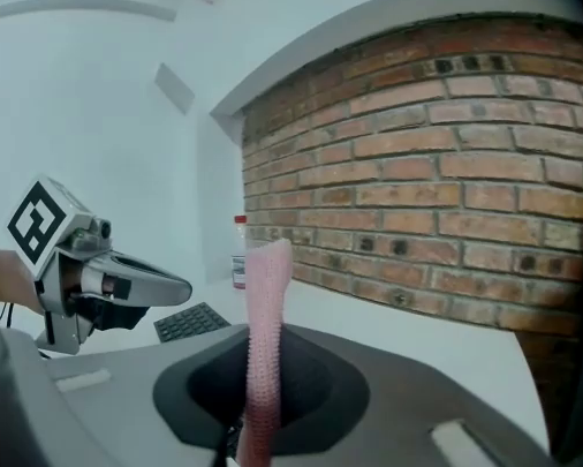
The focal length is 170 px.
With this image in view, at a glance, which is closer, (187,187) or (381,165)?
(381,165)

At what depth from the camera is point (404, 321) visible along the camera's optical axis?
0.328m

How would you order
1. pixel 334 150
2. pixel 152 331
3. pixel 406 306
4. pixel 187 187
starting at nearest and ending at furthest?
pixel 152 331 → pixel 406 306 → pixel 334 150 → pixel 187 187

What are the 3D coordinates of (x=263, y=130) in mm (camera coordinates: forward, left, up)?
(614, 101, 399)

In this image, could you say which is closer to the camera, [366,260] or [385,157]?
[385,157]

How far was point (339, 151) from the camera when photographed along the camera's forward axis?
1.450 feet

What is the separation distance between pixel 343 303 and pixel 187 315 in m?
0.375

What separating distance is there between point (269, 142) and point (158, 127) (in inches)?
18.85

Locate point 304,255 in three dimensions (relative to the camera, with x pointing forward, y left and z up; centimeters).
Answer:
(55.0, -4.3, -6.9)

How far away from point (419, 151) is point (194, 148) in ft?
2.377

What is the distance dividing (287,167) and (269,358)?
1.841 ft

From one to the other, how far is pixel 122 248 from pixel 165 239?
16.9cm

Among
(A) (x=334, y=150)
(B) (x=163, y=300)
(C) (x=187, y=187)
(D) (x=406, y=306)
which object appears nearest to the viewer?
(B) (x=163, y=300)

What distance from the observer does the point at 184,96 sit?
0.543 meters

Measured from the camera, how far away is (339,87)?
0.405 meters

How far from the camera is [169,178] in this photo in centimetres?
59.3

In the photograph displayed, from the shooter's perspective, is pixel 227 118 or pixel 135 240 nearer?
pixel 135 240

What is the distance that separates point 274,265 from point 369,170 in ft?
1.311

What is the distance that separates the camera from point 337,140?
441mm

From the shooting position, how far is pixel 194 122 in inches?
22.45

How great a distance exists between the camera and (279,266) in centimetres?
10.0

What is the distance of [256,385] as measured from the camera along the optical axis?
6.8 centimetres

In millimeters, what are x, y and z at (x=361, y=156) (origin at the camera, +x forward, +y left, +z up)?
(407, -176, 192)
